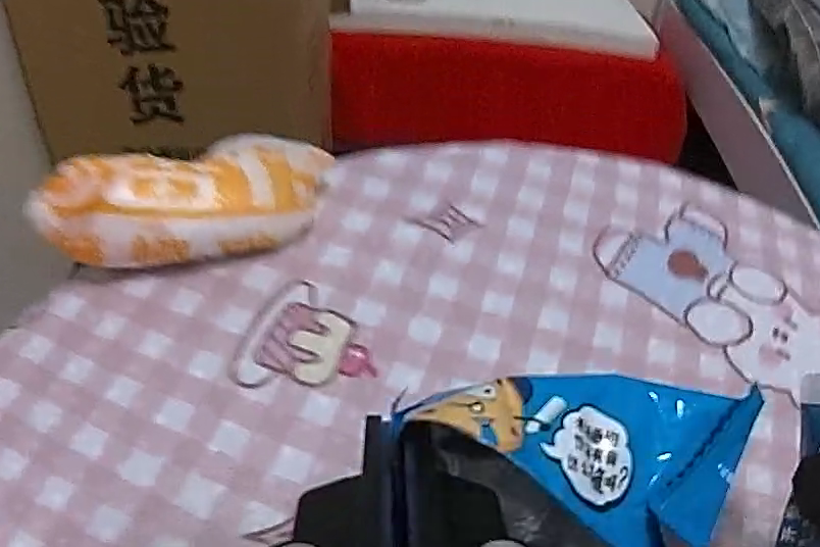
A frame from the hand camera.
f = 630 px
### If the camera's far clipping plane were pulled steadily inward, which of the red chest or the blue snack wrapper would get clipped first? Return JSON.
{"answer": "the red chest"}

### Would the blue snack wrapper get closer to the centre if the camera's view shifted right? Return JSON.
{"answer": "yes"}

### For a time-of-flight sensor at the lens, would the blue snack wrapper or the red chest return its echo earlier? Answer the blue snack wrapper or the red chest. Return JSON.
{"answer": "the blue snack wrapper"}

### If y grows downward from the top of the photo, does the blue snack wrapper have a bigger y than the red chest? Return JSON.
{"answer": "yes"}

### With y pointing up, when moving the mouse from the blue snack wrapper to the red chest, is the vertical offset negative or positive? Return JSON.
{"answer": "positive"}

